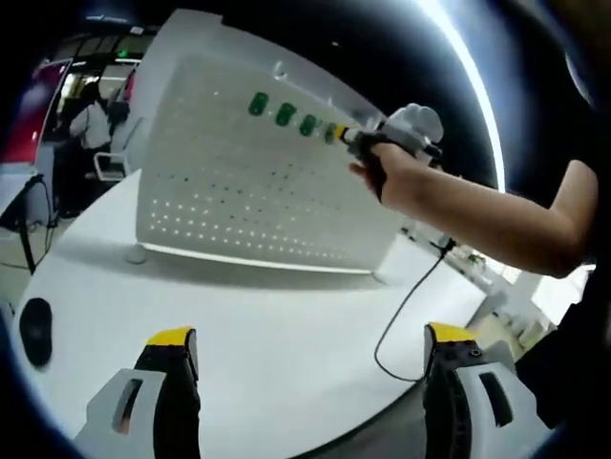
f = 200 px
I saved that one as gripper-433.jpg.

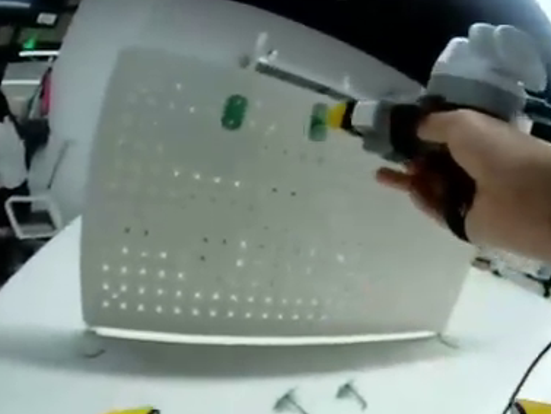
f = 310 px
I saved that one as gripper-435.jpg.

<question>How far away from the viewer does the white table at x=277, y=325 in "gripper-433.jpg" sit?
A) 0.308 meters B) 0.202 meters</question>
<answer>A) 0.308 meters</answer>
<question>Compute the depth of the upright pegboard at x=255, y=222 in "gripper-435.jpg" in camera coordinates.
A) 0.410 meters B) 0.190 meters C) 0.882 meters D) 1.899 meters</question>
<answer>A) 0.410 meters</answer>
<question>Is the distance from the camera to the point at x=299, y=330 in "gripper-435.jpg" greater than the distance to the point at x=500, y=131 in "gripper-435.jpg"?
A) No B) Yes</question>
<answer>B) Yes</answer>
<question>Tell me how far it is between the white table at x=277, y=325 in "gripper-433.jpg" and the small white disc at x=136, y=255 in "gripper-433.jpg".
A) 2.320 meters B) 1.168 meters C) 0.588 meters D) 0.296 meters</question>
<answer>D) 0.296 meters</answer>
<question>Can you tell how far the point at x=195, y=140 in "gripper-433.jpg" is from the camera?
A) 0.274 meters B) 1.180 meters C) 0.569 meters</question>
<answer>A) 0.274 meters</answer>
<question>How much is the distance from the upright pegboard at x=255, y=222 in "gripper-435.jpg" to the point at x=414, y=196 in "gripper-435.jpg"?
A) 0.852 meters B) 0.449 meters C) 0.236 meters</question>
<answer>C) 0.236 meters</answer>
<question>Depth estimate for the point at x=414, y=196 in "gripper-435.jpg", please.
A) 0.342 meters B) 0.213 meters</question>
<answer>B) 0.213 meters</answer>
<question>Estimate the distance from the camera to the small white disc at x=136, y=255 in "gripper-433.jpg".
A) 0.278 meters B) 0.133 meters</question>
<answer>A) 0.278 meters</answer>
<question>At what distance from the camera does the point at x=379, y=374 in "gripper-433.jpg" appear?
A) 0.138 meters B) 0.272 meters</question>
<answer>B) 0.272 meters</answer>
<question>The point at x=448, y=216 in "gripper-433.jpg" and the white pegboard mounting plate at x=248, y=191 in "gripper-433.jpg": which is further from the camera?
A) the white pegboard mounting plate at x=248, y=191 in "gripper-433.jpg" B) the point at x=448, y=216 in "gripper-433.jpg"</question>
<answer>A) the white pegboard mounting plate at x=248, y=191 in "gripper-433.jpg"</answer>
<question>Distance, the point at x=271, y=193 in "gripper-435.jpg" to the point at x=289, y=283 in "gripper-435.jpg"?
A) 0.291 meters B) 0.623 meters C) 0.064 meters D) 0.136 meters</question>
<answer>D) 0.136 meters</answer>
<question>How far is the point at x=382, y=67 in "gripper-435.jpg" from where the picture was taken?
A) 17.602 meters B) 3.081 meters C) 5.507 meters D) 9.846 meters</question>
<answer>B) 3.081 meters</answer>
